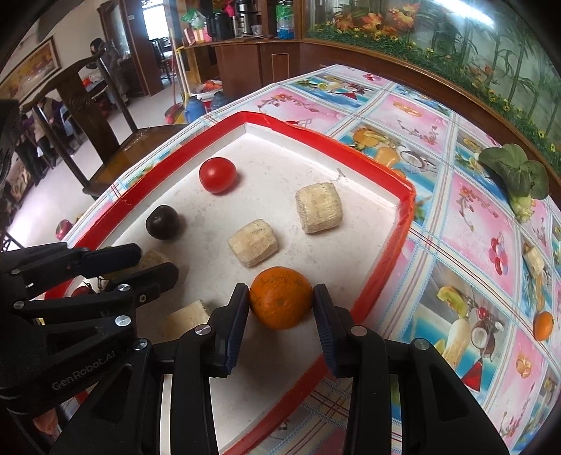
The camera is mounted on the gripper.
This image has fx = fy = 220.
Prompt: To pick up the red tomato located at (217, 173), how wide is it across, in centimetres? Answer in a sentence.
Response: The estimated width of the red tomato located at (217, 173) is 3.3 centimetres.

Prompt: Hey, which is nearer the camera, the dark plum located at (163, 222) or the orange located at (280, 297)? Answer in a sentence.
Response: Between the orange located at (280, 297) and the dark plum located at (163, 222), the nearer to the camera turns out to be the orange.

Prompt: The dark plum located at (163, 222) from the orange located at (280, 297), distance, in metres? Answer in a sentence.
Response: The estimated distance from the orange located at (280, 297) to the dark plum located at (163, 222) is 0.103 metres.

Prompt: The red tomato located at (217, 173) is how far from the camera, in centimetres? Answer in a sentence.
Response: The red tomato located at (217, 173) lies at roughly 16.2 centimetres from the camera.

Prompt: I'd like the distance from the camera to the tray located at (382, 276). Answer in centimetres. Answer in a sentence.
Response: The tray located at (382, 276) appears at a camera distance of 11.0 centimetres.

